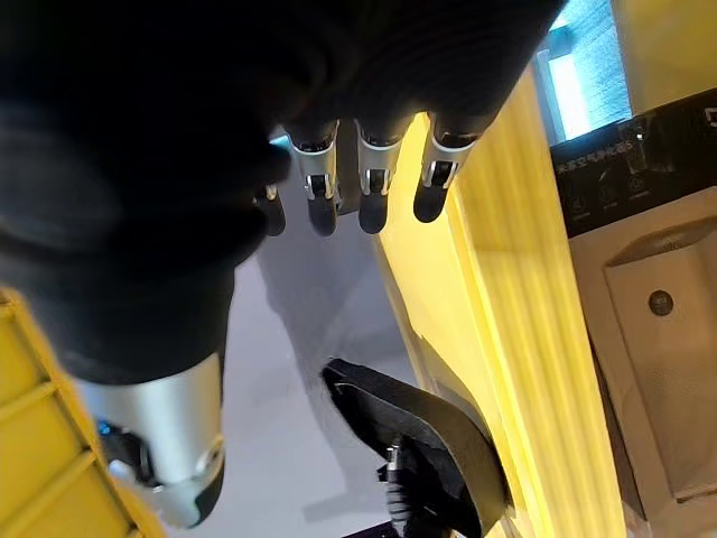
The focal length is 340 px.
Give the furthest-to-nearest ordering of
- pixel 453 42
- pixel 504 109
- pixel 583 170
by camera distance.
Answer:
pixel 583 170
pixel 504 109
pixel 453 42

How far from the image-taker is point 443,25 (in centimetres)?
6.1

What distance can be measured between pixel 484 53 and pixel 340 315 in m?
0.91

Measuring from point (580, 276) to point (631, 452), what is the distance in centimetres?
25.3

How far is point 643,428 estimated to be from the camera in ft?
1.44

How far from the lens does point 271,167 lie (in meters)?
0.06

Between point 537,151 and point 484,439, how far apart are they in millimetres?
288

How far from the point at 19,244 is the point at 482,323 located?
0.23 m

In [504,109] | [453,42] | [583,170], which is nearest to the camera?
[453,42]

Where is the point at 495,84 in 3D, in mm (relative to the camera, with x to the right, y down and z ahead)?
(32, -43, 74)

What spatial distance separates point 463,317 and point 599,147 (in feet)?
1.00

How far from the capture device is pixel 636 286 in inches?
16.25

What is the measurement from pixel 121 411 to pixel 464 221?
0.19m

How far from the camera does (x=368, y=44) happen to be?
5.9 cm

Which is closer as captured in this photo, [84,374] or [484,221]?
[84,374]

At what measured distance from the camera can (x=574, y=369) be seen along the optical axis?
22.5 cm

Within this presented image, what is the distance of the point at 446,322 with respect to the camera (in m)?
0.32

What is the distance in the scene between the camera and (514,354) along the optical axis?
8.93 inches

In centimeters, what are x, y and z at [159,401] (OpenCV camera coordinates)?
(-4.4, 2.7, 7.7)

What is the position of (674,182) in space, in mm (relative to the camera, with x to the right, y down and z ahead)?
(378, -117, 387)

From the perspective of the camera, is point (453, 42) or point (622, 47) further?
point (622, 47)

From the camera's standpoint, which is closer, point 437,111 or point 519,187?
point 437,111

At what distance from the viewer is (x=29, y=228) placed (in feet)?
0.17
